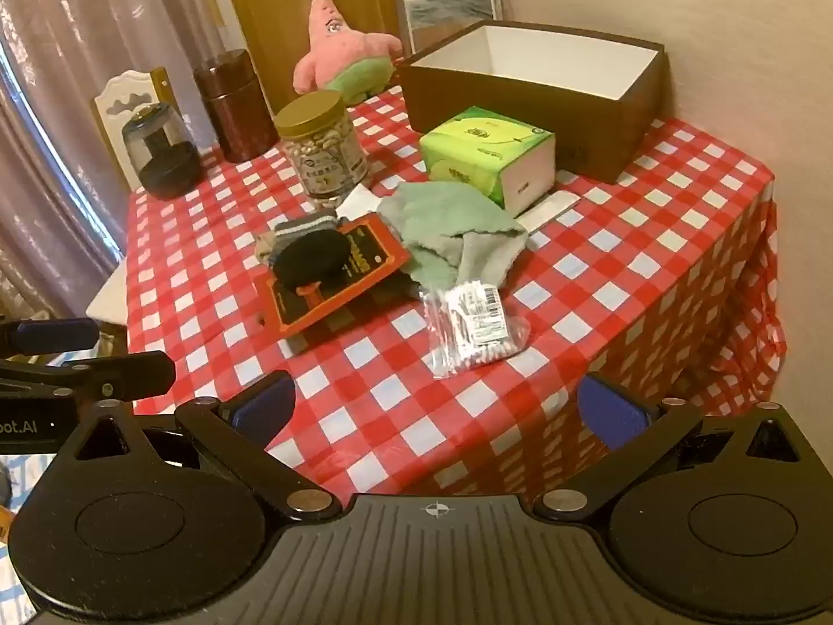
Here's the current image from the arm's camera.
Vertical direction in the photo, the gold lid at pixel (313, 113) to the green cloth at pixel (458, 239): down.
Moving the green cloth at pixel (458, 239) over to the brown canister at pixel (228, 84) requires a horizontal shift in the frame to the left.
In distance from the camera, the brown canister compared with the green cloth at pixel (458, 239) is farther.
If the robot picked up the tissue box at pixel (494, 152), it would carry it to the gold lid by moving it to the left in the frame.
